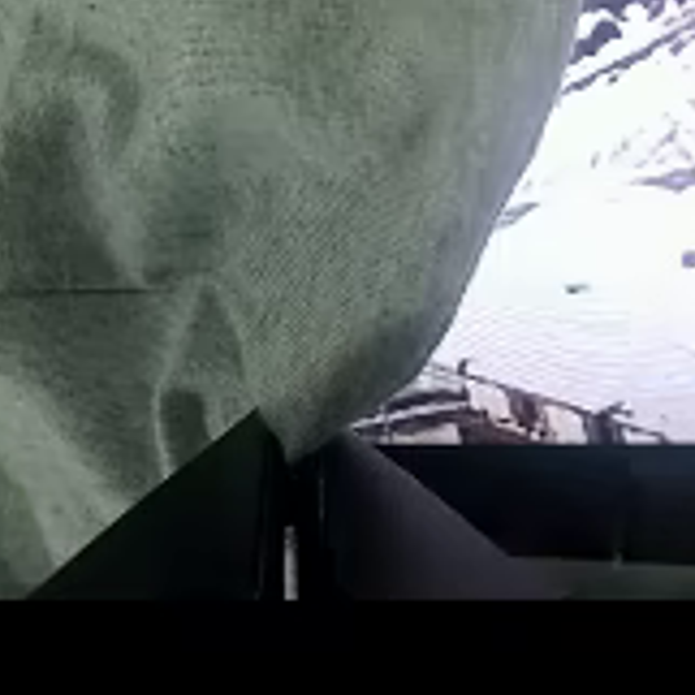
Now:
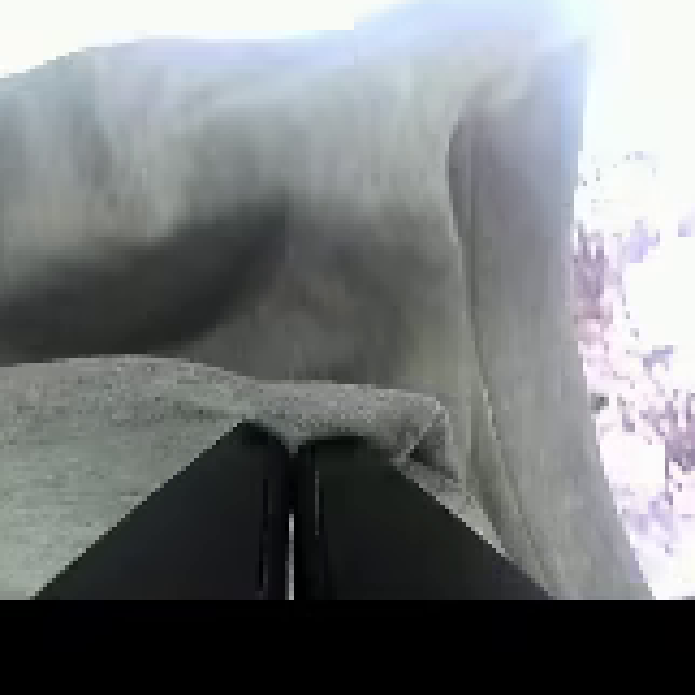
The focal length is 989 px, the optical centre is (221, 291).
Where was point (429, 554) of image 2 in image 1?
on the gripper
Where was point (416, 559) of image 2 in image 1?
on the gripper
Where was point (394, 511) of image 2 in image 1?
on the gripper
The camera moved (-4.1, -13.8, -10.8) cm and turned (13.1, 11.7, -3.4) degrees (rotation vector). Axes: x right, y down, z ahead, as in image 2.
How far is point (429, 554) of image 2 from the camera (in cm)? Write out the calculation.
Match in image 1: it moves with the camera, so can't triangulate
Depth by eye: about 10.9 cm
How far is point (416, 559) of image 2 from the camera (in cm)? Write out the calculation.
Match in image 1: it moves with the camera, so can't triangulate
Depth by eye: about 10.8 cm
